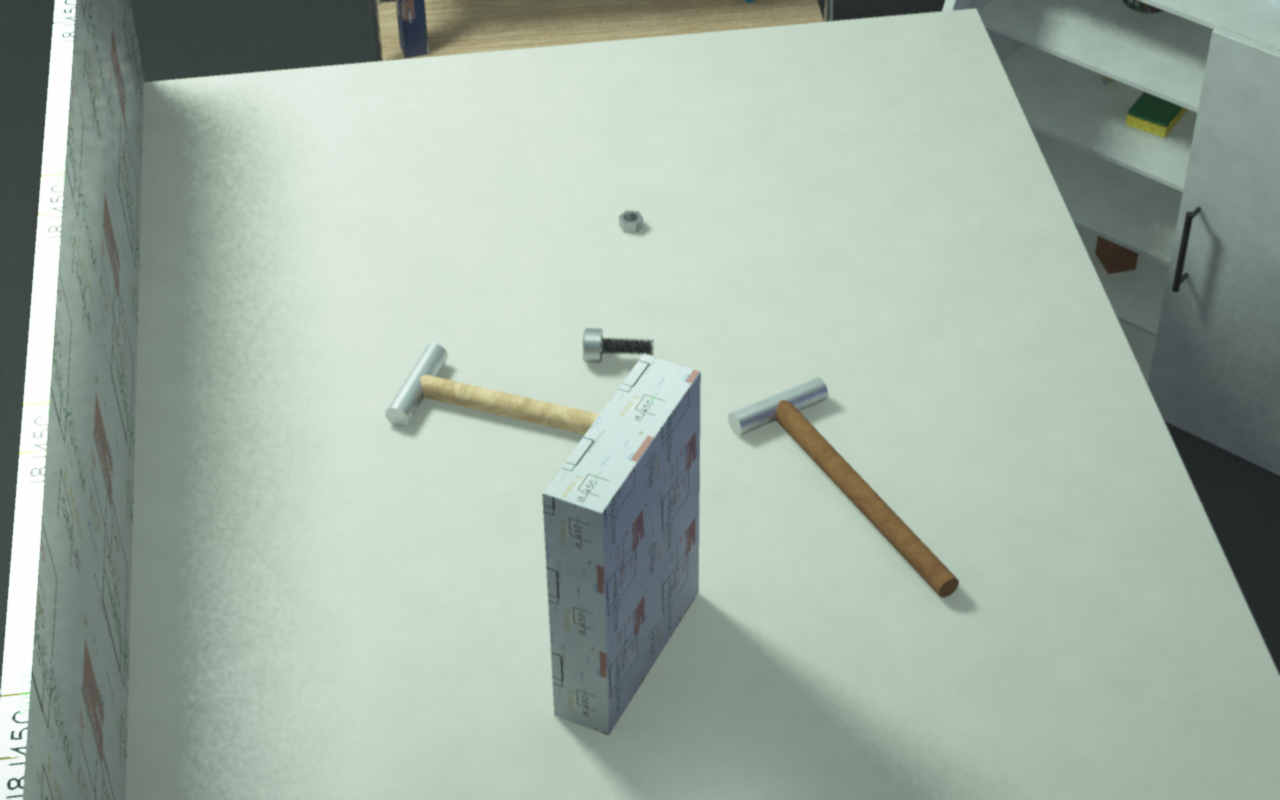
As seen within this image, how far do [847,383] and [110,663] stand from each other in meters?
0.857

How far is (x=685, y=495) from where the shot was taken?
85.48 inches

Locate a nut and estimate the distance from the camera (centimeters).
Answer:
(631,221), 274.2 centimeters

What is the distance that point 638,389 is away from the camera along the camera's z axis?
82.21 inches

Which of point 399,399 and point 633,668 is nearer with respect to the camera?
point 633,668

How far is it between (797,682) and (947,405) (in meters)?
0.427

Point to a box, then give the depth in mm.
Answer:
(623, 542), 2046 mm

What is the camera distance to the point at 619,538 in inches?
80.05

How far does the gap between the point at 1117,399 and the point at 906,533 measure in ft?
1.095

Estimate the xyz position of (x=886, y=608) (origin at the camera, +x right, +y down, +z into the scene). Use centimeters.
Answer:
(24.1, 20.4, 228.5)

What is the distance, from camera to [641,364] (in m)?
2.113

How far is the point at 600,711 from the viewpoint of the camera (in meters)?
2.152

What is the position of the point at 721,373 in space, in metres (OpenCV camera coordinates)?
(0.089, -0.029, 2.543)

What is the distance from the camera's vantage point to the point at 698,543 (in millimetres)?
2253

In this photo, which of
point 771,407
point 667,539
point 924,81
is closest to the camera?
point 667,539

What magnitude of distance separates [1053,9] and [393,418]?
4.773 ft

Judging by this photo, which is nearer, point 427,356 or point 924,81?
point 427,356

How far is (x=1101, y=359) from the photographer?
2554 mm

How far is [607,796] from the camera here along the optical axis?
2.119 metres
